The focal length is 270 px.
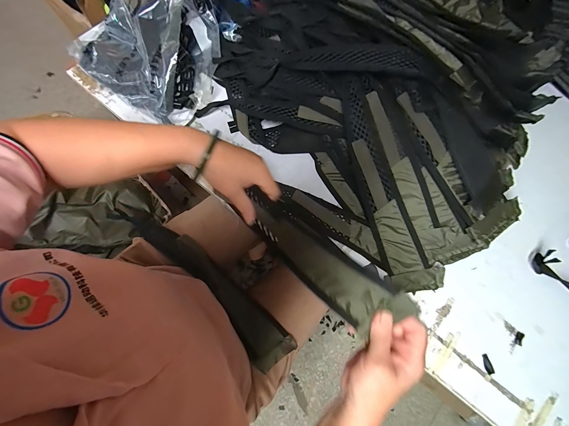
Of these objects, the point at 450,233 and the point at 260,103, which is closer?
the point at 450,233

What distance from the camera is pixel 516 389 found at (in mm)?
432

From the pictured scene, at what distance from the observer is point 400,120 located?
1.426 feet

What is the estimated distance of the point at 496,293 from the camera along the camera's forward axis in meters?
0.477

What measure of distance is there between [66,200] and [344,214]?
3.062ft

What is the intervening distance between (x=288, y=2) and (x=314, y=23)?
0.244 ft

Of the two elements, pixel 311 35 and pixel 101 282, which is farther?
pixel 311 35

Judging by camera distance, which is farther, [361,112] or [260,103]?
[260,103]

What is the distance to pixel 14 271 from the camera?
0.204 metres

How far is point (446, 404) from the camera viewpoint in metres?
1.037

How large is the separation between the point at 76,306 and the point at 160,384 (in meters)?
0.098

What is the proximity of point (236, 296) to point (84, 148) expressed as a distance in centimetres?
34.4

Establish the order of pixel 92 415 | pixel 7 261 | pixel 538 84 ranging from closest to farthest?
pixel 92 415 < pixel 7 261 < pixel 538 84

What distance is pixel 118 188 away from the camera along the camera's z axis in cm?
100.1

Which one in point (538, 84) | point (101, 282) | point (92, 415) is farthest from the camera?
point (538, 84)

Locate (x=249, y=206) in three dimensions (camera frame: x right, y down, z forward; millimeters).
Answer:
(-47, -9, 366)

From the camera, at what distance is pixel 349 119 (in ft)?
1.462

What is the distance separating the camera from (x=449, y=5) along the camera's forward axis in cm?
46.2

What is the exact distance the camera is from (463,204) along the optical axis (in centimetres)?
43.1

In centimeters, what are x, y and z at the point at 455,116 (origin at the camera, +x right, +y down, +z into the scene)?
(27.0, -15.3, 42.5)

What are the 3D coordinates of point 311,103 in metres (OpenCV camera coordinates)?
(0.048, -0.197, 0.486)

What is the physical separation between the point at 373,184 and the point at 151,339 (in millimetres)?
381

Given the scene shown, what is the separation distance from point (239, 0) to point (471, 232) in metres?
0.621
